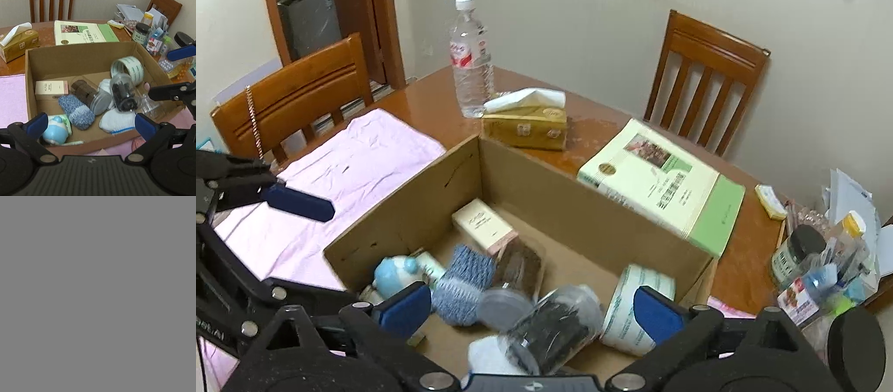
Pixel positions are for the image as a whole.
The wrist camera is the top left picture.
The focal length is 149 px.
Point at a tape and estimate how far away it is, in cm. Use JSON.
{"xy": [129, 69], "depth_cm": 34.9}
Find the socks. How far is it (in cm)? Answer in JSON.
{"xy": [76, 112], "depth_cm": 28.3}
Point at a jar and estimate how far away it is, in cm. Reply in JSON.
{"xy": [123, 94], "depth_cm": 29.1}
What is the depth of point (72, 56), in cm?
35.8
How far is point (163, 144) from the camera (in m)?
0.071
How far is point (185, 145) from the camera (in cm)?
6.2
